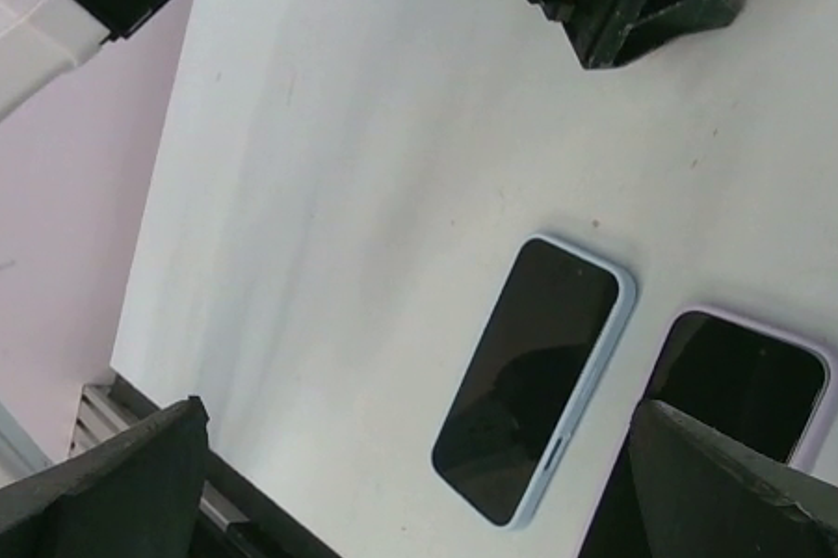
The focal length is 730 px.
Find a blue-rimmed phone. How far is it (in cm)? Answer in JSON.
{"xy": [537, 380], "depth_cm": 37.7}
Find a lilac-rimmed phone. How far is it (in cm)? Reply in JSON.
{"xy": [744, 382], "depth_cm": 30.0}
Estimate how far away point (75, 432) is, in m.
0.85
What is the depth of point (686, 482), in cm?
11.7
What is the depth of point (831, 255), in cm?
29.1
